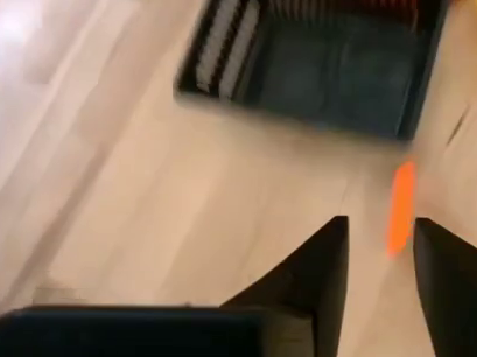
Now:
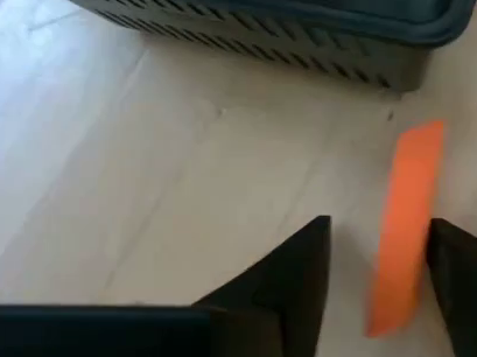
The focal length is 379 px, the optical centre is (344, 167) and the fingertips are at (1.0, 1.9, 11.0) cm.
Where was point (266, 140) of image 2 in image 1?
[321, 173]
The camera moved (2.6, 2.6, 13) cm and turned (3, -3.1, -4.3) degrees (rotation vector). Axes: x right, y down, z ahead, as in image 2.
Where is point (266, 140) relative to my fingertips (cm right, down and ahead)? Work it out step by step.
Match in image 1: (321, 173)
Lens distortion: small
Corrected for the turn = (321, 173) rotated by (-3, 3.1, 4.3) degrees = (340, 192)
Disparity in x = 340 - 266 = 74 px
Pixels from centre = 340 - 344 = -4 px
Depth = (focal length × move right - pixels from centre × move ahead) / disparity = (379 × 2.6 - (-4) × 13) / 74 = (985.4 - (-52)) / 74 = 1037.4 / 74 = 14.0 cm
Right of the camera = (x - centre x) × depth / focal length = (266 - 344) × 14.0 / 379 = -2.9 cm
Down from the camera = (y - centre y) × depth / focal length = (140 - 167) × 14.0 / 379 = -1.0 cm
From the fingertips = (right, down, depth) - fingertips = (-2.9, -1.0, 14.0) - (1.0, 1.9, 11.0) = (-3.9, -2.9, 3.0) cm
Between the fingers? no
